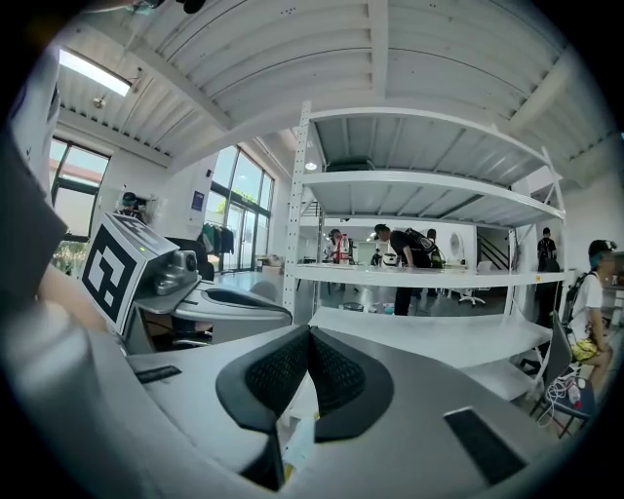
point (429, 330) vs point (348, 214) farther:
Point (348, 214).
closest to lens, point (385, 158) or point (213, 260):
Point (385, 158).
direct distance point (385, 158)–point (186, 157):
3.101 m.
point (348, 214)–point (429, 330) distance:
1.011 m.
depth reading for point (268, 198):
6.485 m.
distance camera to point (322, 199):
0.869 m.
